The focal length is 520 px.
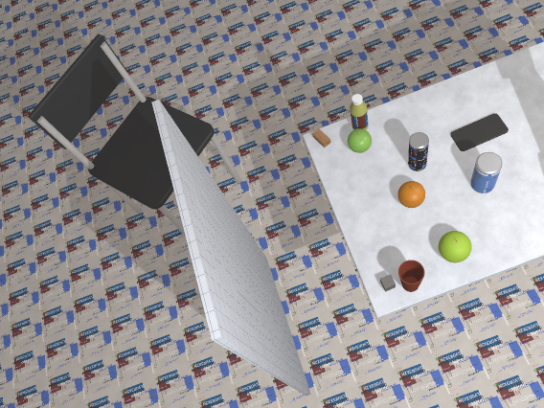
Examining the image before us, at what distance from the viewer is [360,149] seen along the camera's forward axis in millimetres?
1527

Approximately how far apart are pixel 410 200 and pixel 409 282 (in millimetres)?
223

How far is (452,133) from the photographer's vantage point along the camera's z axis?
1.519m

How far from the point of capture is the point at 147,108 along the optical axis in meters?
2.340

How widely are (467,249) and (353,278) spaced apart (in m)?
0.995

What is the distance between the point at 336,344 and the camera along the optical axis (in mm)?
2159

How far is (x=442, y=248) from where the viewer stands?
1.326 m

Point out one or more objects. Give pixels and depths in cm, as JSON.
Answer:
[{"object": "can", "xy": [486, 172], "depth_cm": 132.4}, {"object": "cup", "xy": [411, 275], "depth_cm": 136.2}, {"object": "bottle", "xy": [358, 112], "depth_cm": 151.2}, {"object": "phone", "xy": [479, 132], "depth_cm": 150.1}]

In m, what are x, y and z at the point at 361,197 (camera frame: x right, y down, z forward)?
(0.263, -0.018, 1.503)

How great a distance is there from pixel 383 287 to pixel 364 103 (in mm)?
539

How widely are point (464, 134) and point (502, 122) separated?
114 mm

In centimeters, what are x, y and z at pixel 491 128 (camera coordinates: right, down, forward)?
(64.7, -22.1, 149.7)

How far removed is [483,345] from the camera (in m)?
2.027

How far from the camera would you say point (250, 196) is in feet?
8.403

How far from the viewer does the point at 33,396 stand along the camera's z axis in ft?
7.743
